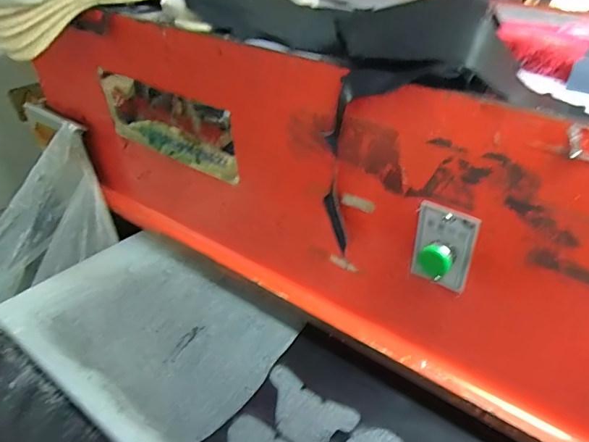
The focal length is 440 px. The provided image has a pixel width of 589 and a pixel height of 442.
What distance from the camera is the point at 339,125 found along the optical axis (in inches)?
17.14

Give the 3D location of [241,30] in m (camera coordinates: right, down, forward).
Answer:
(-0.058, -0.219, 0.529)

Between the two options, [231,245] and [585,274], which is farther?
[231,245]

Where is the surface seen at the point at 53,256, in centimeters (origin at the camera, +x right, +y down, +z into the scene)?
(-39.8, 6.1, 79.5)

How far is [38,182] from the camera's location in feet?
2.64

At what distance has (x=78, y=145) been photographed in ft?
2.63

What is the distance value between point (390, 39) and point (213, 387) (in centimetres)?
47.1

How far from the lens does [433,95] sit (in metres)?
0.36

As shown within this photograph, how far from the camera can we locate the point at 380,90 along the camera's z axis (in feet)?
1.27

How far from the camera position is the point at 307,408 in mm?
553

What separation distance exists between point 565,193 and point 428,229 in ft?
0.45

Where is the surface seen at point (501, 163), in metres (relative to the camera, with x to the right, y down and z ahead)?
(0.175, -0.049, 0.352)

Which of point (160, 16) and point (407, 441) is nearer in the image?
point (407, 441)

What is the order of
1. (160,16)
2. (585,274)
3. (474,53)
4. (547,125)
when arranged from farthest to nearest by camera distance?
(160,16) > (474,53) > (585,274) > (547,125)

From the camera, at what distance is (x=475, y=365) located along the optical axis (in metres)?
0.48

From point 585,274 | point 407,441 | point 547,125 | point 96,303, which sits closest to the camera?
point 547,125

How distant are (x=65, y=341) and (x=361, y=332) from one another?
41.1 cm

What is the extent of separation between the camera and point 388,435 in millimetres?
510

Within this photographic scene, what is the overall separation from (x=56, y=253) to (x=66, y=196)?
0.10m

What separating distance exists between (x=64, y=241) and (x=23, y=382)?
0.25 metres

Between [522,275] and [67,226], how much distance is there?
729 mm

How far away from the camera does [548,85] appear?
14.68 inches

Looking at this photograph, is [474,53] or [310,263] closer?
[474,53]
